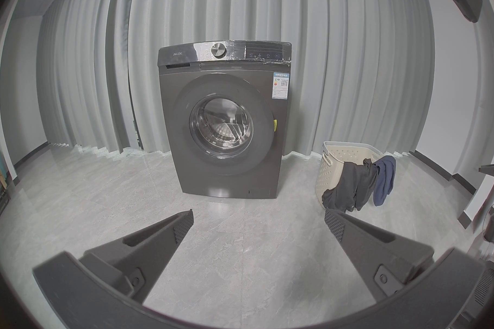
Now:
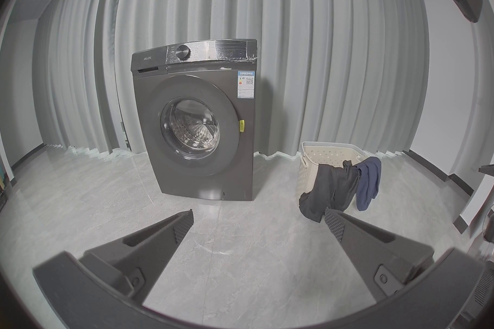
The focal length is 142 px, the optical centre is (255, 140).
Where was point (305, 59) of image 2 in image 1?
[322, 62]
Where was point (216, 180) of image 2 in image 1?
[243, 179]
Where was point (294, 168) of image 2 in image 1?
[310, 167]
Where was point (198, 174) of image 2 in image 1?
[227, 172]
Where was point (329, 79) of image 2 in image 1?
[343, 82]
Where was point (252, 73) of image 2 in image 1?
[287, 75]
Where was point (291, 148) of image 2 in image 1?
[306, 148]
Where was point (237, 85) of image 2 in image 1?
[272, 86]
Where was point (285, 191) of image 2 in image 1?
[305, 189]
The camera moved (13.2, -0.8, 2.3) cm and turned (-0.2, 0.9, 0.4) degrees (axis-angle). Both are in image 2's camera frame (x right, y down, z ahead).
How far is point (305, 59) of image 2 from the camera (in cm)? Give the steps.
Same point in image 1: (322, 62)
Lens distortion: too large to triangulate
Estimated depth ~ 97.4 cm
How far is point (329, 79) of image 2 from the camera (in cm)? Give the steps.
Same point in image 1: (343, 82)
Lens distortion: too large to triangulate
Estimated depth ~ 110.6 cm
